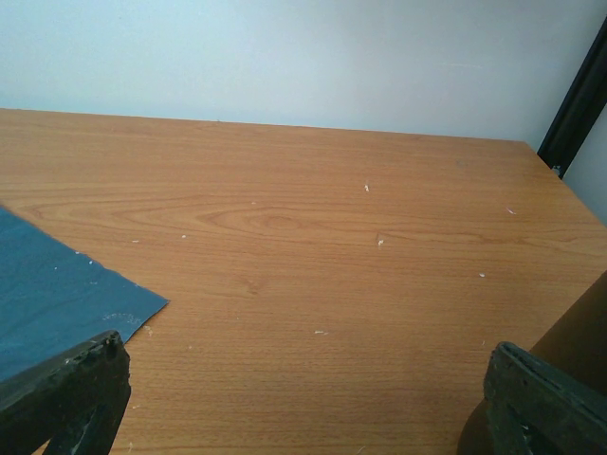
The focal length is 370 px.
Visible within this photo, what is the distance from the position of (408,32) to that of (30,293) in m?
0.414

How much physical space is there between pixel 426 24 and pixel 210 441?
42.1 centimetres

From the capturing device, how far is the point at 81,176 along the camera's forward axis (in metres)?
0.344

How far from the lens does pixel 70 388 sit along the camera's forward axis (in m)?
0.069

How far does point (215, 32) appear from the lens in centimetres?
40.2

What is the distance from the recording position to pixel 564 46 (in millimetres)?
402

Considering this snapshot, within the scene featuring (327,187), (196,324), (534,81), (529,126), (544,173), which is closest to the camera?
(196,324)

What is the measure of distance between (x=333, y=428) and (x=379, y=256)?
0.133 meters

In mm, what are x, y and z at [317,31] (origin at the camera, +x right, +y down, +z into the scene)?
(15, -209, 398)

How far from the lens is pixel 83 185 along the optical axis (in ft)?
1.093

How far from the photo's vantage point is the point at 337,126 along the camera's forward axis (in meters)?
0.465

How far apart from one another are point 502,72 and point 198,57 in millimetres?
346

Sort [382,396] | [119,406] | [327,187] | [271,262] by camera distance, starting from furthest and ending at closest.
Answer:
[327,187]
[271,262]
[382,396]
[119,406]

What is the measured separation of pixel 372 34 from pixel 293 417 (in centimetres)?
37.9

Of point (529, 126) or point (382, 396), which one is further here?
point (529, 126)

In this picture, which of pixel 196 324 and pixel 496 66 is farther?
pixel 496 66

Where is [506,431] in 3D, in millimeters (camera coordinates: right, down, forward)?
(45, 46, 81)

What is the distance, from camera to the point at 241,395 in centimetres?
19.2

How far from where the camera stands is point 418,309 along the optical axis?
0.243 meters

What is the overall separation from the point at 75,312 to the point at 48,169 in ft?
0.638

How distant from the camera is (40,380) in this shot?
0.207 ft

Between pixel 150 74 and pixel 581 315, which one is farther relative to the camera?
pixel 150 74

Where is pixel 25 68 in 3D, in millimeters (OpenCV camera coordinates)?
(-329, -186, 434)
